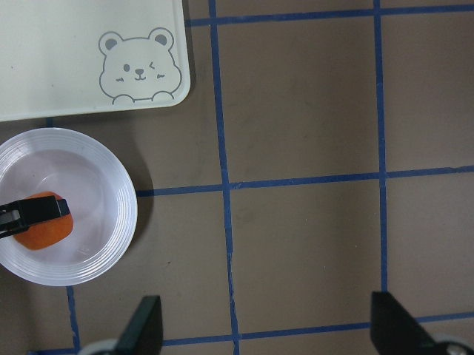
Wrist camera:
The orange @ <41, 236>, relative to the gripper: left side or right side?
Answer: Left
How far in front of the tool tip does the orange @ <41, 236> sit along the approach axis, ignoring sideways offset?
Answer: 25.3 cm
